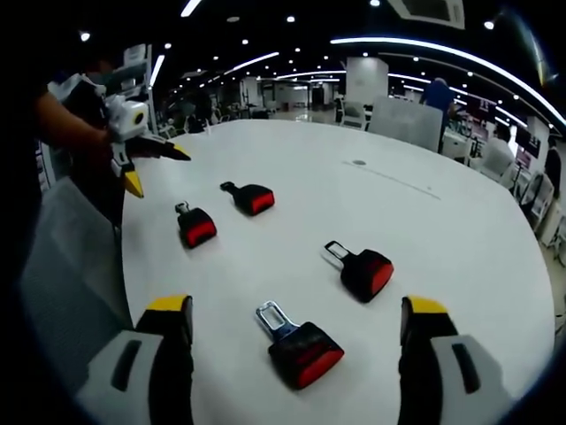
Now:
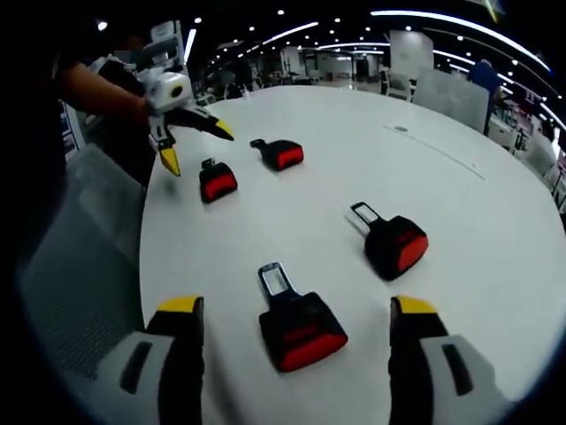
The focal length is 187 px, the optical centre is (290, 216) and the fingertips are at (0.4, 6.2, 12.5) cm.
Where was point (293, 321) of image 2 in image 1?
[301, 347]
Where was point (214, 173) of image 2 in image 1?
[194, 221]
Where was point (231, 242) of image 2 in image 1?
[222, 286]
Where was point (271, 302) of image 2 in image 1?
[274, 335]
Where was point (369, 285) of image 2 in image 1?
[349, 309]
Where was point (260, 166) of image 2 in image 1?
[234, 211]
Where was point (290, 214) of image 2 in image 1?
[271, 257]
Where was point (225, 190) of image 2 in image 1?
[206, 236]
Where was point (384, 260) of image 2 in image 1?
[359, 287]
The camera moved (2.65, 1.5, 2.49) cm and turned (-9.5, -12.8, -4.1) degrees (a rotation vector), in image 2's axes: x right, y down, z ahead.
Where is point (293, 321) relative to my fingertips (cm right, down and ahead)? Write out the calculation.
Match in image 1: (301, 347)
Lens distortion: significant, but it mostly cancels in the depth
Without the rotation = (301, 347) rotated by (9.5, 12.8, 4.1) degrees = (333, 310)
Parallax in x = 333 - 293 = 40 px
Pixels from centre = 333 - 290 = 43 px
Depth = (focal length * move right - pixels from centre * move ahead) / parallax = (187 * 2.65 - 43 * 2.49) / 40 = (495.55 - 107.07) / 40 = 388.48 / 40 = 9.7 cm
Right of the camera ≈ 0.2 cm
Down from the camera ≈ 6.2 cm
Offset = (right, down, depth) - fingertips = (0.2, 6.2, 9.7) - (0.4, 6.2, 12.5) = (-0.2, 0.0, -2.8) cm
Between the fingers? maybe
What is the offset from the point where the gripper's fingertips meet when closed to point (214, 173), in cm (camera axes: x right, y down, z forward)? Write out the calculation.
Match in image 1: (194, 221)
Lens distortion: too large to triangulate
Depth ≈ 24.2 cm
Right of the camera ≈ -10.6 cm
Down from the camera ≈ -6.0 cm
Offset = (right, down, depth) - fingertips = (-10.6, -6.0, 24.2) - (0.4, 6.2, 12.5) = (-11.0, -12.2, 11.7) cm
Between the fingers? no
